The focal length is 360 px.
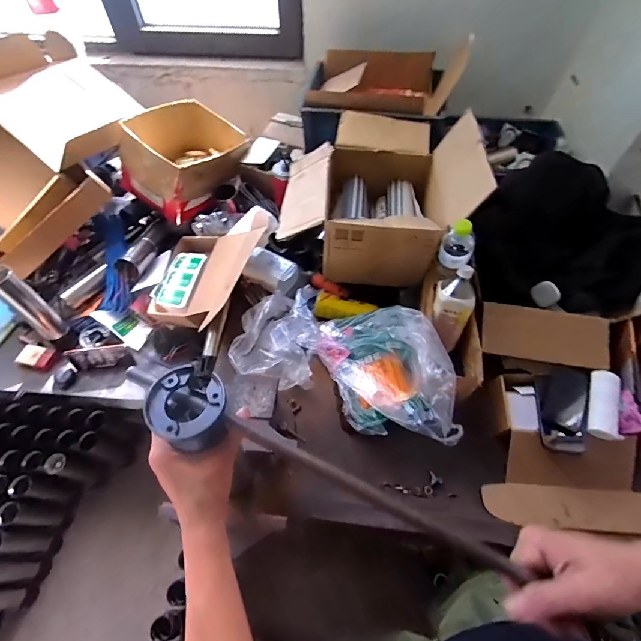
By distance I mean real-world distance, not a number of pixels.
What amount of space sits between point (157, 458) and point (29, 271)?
103.8 centimetres

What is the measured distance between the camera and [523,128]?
1236mm

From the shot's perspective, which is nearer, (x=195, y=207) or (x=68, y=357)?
(x=68, y=357)

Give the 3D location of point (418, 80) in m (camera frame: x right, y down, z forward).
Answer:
(0.296, -0.729, 1.094)

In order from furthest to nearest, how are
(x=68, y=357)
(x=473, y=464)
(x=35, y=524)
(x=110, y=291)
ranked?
(x=35, y=524)
(x=110, y=291)
(x=68, y=357)
(x=473, y=464)

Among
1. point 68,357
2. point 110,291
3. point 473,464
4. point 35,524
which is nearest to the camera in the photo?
point 473,464

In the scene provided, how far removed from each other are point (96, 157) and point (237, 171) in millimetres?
546

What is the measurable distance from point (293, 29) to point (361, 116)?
1.768ft

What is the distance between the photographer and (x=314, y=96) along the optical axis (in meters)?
1.004

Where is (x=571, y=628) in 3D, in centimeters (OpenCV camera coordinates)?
(20.4, 25.0, 29.3)

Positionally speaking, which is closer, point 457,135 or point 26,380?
point 457,135

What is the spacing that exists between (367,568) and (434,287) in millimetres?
1097

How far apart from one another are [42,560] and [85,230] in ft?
3.839

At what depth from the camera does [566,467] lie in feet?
2.459

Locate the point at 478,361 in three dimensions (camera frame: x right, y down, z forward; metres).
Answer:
(0.329, 0.085, 0.753)

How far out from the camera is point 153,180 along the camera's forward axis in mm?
1029

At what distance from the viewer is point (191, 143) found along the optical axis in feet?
4.237

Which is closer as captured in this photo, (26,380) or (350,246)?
(350,246)

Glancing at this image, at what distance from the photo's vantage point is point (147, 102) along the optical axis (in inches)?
55.91

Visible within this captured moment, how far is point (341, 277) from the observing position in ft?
2.951

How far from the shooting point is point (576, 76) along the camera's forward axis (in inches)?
47.51

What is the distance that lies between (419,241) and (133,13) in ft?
4.374

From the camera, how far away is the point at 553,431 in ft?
2.437
